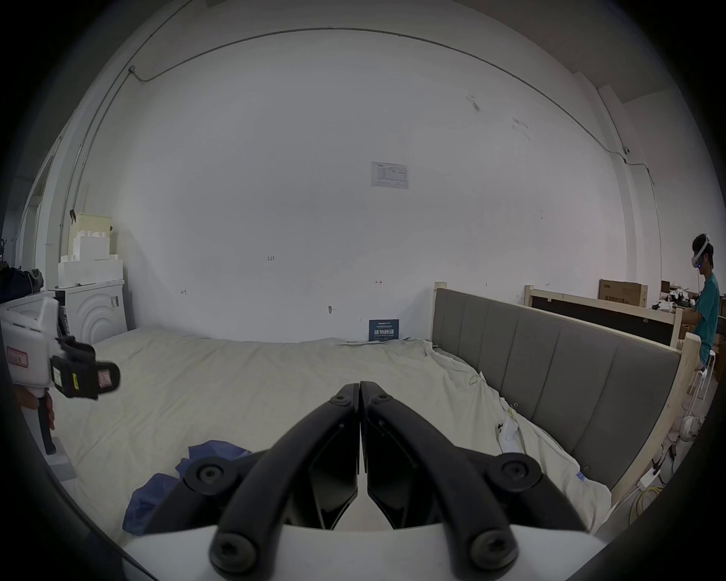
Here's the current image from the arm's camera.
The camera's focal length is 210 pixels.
i need the depth for the spot at (503, 144)
Answer in metres. Return JSON. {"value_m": 1.183}
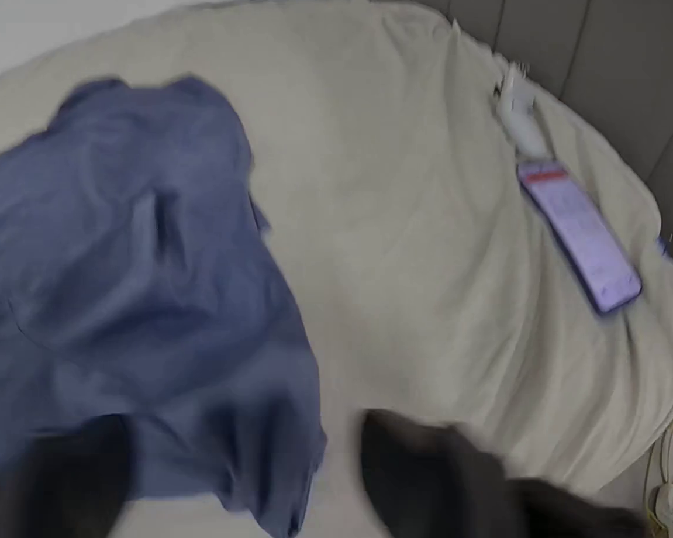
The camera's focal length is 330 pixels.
i need the depth for the spot at (220, 451)
Answer in metres. Return JSON. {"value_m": 0.159}
